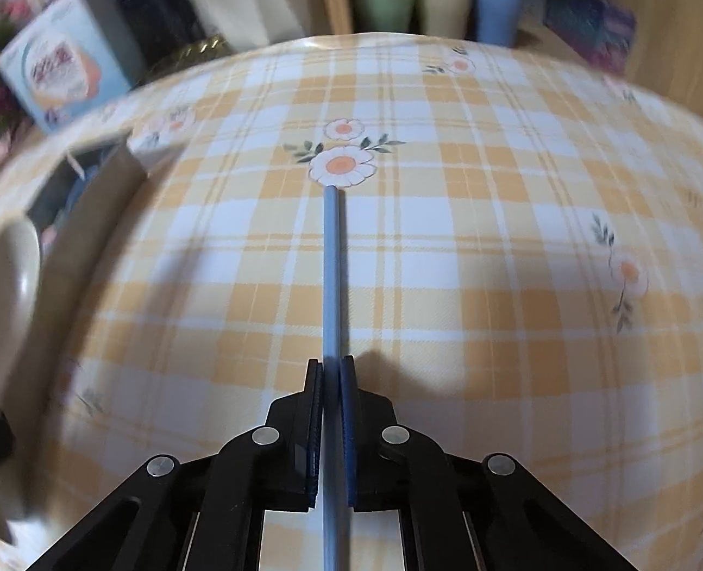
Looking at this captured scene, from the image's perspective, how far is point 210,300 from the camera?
0.15 m

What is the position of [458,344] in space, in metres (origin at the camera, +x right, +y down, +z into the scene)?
(0.044, 0.024, 0.132)

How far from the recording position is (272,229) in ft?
0.56

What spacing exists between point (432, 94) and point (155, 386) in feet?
0.87

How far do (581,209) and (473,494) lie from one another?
17.0 cm

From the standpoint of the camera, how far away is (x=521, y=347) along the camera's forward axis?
128 millimetres

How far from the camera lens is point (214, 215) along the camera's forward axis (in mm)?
181

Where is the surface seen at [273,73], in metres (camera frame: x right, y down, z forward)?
(-0.070, -0.199, 0.264)

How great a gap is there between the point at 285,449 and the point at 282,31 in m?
0.39

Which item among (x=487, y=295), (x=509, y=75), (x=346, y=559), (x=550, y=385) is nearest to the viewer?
(x=346, y=559)

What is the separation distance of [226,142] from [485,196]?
180 millimetres

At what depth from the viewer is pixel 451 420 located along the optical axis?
0.12m

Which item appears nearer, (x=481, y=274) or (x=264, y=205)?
(x=481, y=274)

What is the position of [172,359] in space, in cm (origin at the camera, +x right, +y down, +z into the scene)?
(-8.4, 3.5, 13.9)

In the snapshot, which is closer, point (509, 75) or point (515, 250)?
point (515, 250)

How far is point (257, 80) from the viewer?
10.34 inches

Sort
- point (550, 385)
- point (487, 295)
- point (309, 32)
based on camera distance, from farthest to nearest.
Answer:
1. point (309, 32)
2. point (487, 295)
3. point (550, 385)

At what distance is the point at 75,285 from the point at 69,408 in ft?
0.25

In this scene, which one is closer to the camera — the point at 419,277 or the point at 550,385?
the point at 550,385

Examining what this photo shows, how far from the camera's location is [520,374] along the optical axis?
12.2cm

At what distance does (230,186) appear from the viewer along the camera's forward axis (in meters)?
0.19

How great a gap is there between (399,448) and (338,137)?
0.19 metres

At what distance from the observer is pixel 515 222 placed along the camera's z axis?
0.16 m
